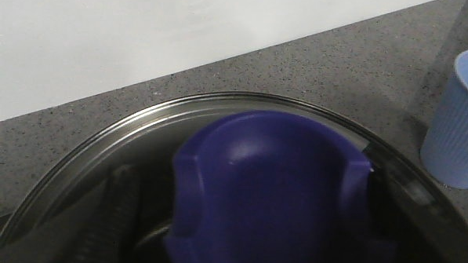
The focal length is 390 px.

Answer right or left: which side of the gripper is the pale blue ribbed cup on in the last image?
Right.
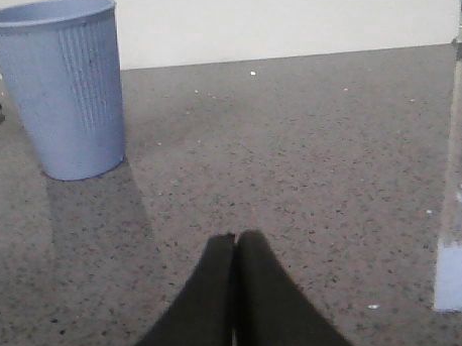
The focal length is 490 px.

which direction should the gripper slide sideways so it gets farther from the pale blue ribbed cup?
Right.
